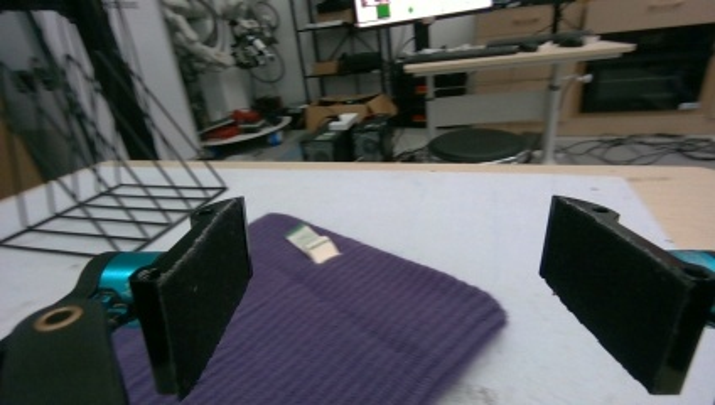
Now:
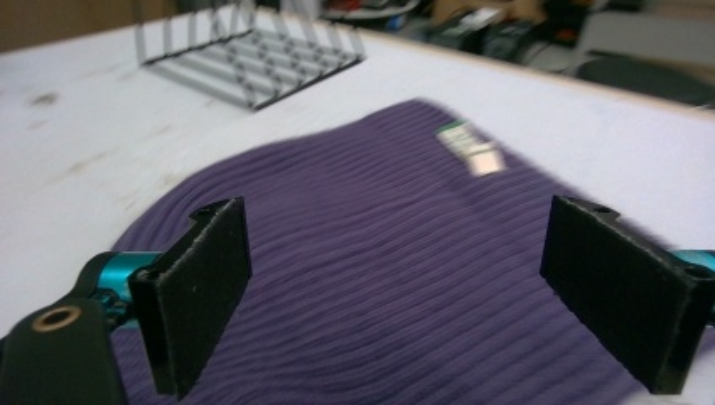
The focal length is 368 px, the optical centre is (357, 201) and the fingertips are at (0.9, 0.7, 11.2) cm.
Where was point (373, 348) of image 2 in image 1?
out of view
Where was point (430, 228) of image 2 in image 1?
[281, 319]
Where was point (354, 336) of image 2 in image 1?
out of view
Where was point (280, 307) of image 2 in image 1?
out of view
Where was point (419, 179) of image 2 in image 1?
[271, 282]
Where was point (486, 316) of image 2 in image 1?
[327, 378]
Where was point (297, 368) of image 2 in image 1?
out of view
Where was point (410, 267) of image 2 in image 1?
[266, 358]
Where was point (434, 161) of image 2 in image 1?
[283, 262]
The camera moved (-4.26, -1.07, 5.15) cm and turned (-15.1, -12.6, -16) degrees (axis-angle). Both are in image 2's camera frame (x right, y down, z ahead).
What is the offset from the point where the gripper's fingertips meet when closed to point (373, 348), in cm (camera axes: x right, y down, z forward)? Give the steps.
Match in image 1: out of view, so can't triangulate
Depth by eye ≈ 14.4 cm
Right of the camera = (x − centre x) × depth / focal length = (373 − 357) × 14.4 / 368 = 0.6 cm
Down from the camera = (y − centre y) × depth / focal length = (348 − 201) × 14.4 / 368 = 5.8 cm
Offset = (right, down, depth) − fingertips = (0.6, 5.8, 14.4) − (0.9, 0.7, 11.2) = (-0.3, 5.1, 3.2) cm
Would the fingertips close on that exact spot? no
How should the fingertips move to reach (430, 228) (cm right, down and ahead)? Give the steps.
Match in image 1: (281, 319)
Lens distortion: small
Corrected for the turn = (281, 319) rotated by (15.1, 12.6, 16) degrees = (349, 205)
Shift in x = 349 − 430 = -81 px
Pixels from centre = 349 − 357 = -8 px
Depth = (focal length × move right − pixels from centre × move ahead) / shift = (368 × (-4.26) − (-8) × 5.15) / (-81) = (-1567.68 − (-41.2)) / (-81) = -1526.48 / (-81) = 18.8 cm
Right of the camera = (x − centre x) × depth / focal length = (430 − 357) × 18.8 / 368 = 3.7 cm
Down from the camera = (y − centre y) × depth / focal length = (228 − 201) × 18.8 / 368 = 1.4 cm
Offset = (right, down, depth) − fingertips = (3.7, 1.4, 18.8) − (0.9, 0.7, 11.2) = (2.8, 0.7, 7.6) cm
Would the fingertips close on that exact spot? no
